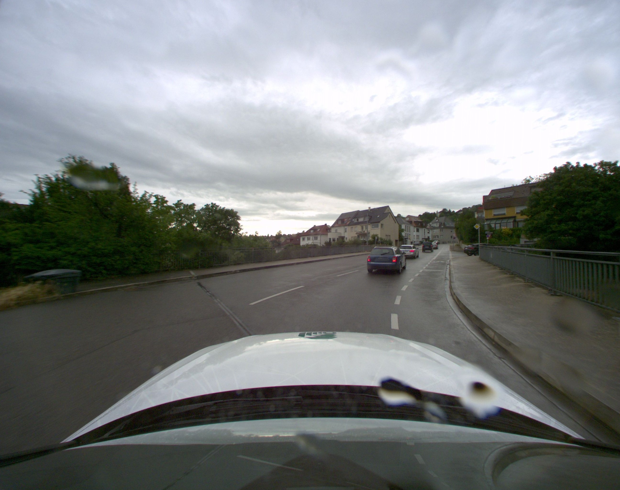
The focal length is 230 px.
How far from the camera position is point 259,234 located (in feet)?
70.0

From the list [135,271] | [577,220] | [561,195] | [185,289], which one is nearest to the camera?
[185,289]

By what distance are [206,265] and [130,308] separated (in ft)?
31.4

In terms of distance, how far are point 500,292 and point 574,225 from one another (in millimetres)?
20277

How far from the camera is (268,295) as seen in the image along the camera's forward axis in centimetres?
693

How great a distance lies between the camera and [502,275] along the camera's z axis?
9937 millimetres

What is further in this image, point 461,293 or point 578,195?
point 578,195

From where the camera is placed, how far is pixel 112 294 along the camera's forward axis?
7.14 metres

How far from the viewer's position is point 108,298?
21.7 ft

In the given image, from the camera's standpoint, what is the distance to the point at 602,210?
1753 cm

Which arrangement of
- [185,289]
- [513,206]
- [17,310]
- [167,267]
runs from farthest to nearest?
1. [513,206]
2. [167,267]
3. [185,289]
4. [17,310]

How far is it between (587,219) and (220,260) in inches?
1120

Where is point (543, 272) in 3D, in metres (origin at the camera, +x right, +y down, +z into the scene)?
(6.80, 0.86, 6.87)

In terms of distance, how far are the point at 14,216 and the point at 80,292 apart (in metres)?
10.6

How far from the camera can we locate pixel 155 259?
480 inches

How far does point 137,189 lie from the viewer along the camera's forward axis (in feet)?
36.6

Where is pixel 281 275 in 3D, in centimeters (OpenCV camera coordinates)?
(-166, 160, 1160)

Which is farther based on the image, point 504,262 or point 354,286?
point 504,262

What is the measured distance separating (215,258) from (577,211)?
28523 millimetres

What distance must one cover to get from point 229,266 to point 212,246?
199 cm

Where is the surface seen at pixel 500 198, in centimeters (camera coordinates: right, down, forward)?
(3458, -819, 4302)

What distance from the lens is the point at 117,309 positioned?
551 centimetres

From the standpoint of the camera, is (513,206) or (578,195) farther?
(513,206)
